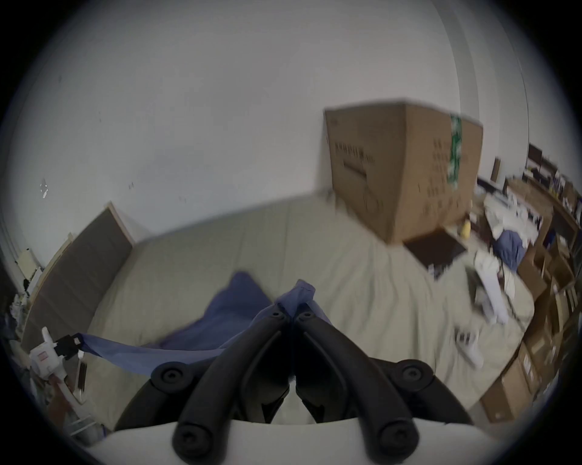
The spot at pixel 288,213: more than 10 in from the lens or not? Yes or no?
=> Yes
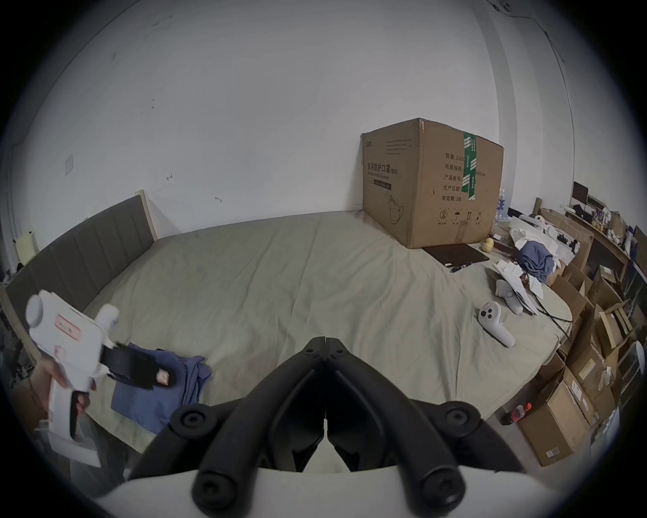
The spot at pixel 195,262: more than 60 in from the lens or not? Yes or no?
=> No
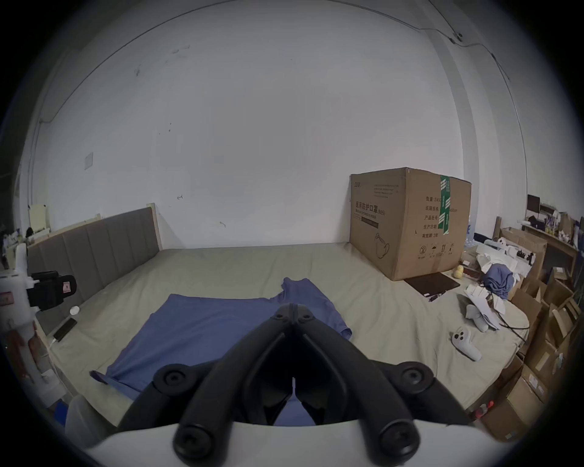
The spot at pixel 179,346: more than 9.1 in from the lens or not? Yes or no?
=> Yes
